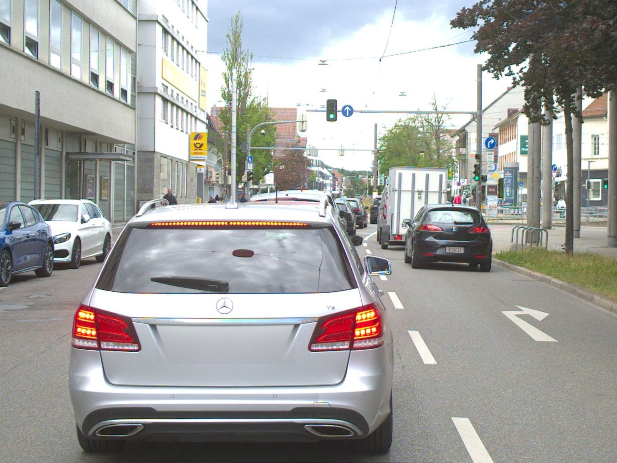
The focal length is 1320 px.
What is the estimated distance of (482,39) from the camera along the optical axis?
3252 cm

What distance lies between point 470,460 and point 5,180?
32148 millimetres

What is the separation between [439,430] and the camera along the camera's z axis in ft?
28.9

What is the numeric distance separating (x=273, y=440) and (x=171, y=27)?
2402 inches

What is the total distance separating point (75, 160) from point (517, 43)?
2173 cm

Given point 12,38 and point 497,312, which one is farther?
point 12,38

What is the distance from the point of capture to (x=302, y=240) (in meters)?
6.95

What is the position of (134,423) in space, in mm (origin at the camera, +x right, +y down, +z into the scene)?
(-880, 964, 6705)

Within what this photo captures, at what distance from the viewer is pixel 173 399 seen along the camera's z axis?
6.78 meters

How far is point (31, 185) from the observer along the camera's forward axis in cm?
4146

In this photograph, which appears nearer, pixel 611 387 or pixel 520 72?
pixel 611 387

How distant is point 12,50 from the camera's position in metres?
35.4

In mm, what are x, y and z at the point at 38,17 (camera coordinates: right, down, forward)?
(-7924, -6232, 38911)

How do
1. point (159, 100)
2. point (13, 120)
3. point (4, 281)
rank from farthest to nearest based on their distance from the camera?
point (159, 100) > point (13, 120) > point (4, 281)

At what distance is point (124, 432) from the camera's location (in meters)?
6.76

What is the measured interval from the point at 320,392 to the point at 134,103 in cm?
4904

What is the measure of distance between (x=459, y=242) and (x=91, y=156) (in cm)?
2350

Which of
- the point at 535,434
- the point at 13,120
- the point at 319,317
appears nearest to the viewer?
the point at 319,317

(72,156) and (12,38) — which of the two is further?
(72,156)

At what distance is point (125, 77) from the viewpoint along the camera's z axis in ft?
177

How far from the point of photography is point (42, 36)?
39.6m

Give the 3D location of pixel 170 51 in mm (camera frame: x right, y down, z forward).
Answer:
(-6902, -8925, 66212)

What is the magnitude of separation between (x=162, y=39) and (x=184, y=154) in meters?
8.50
